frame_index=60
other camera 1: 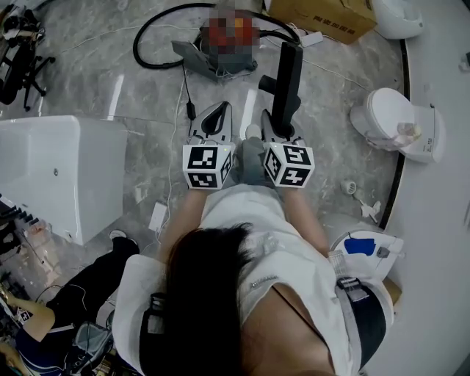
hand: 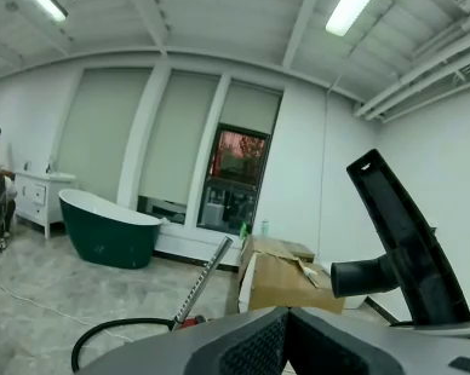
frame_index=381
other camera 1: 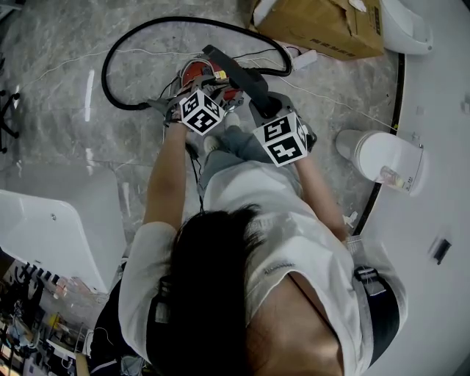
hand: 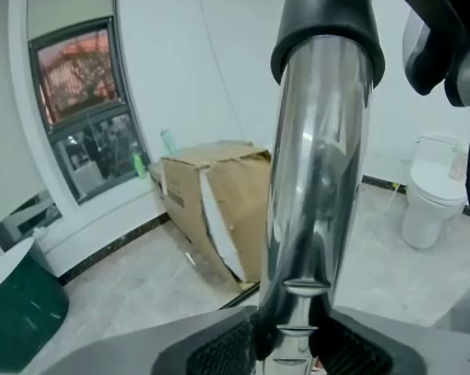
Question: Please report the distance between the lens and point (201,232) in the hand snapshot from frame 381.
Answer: 0.71 metres.

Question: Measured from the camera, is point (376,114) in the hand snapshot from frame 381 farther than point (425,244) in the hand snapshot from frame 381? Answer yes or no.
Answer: Yes.

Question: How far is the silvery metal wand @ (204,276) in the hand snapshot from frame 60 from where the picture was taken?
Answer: 0.58 metres.

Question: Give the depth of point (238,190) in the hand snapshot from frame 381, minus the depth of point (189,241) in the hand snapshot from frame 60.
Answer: -1.57 metres.

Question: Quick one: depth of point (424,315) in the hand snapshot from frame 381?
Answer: 0.40 metres.

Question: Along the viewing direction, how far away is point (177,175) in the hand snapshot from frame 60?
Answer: 2.48 metres.

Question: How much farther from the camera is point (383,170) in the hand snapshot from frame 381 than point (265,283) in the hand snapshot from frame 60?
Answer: 0.33 metres.

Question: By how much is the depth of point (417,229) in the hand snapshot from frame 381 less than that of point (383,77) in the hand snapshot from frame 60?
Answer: 1.00 metres.

